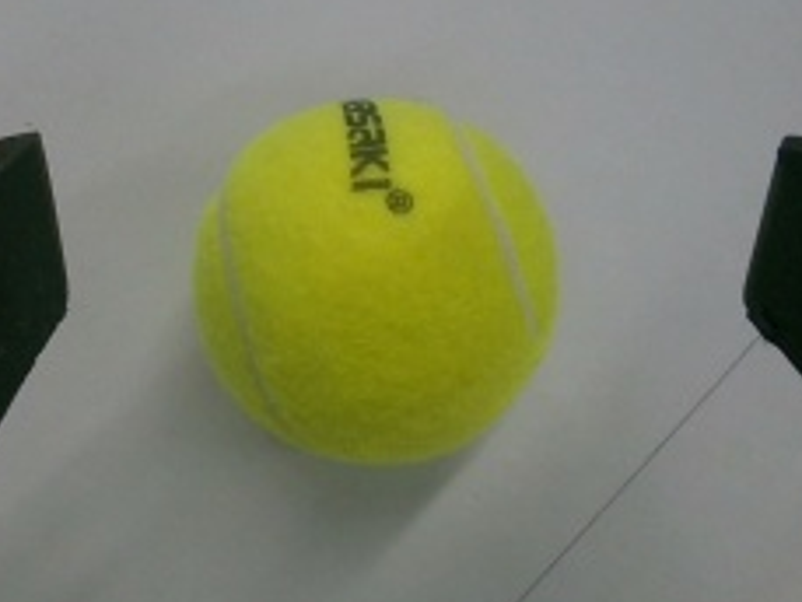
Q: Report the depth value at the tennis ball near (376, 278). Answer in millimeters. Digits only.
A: 109
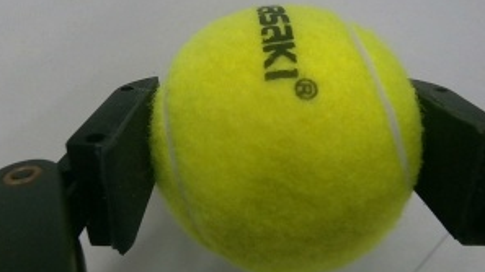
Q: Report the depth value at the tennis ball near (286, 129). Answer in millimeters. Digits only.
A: 72
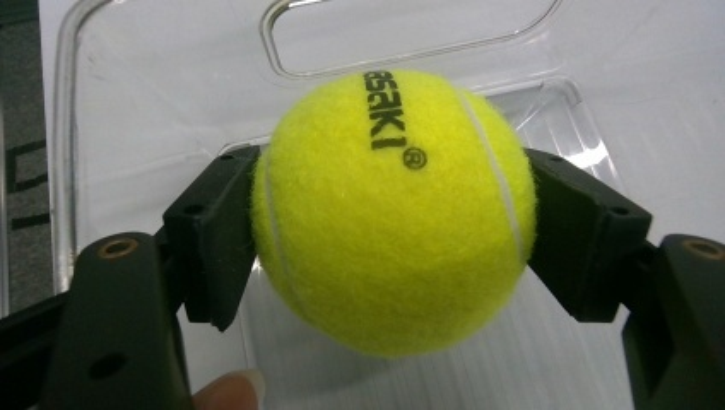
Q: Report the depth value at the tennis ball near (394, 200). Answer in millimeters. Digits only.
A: 73
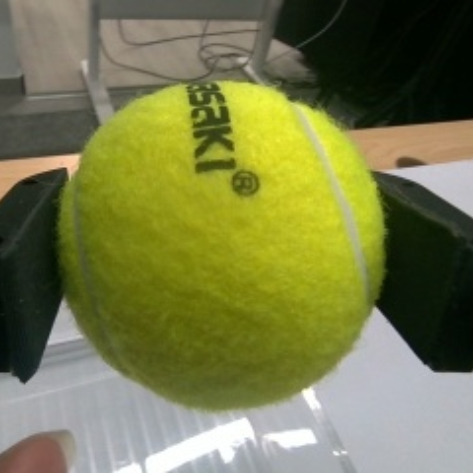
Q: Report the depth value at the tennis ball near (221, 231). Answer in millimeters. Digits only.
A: 74
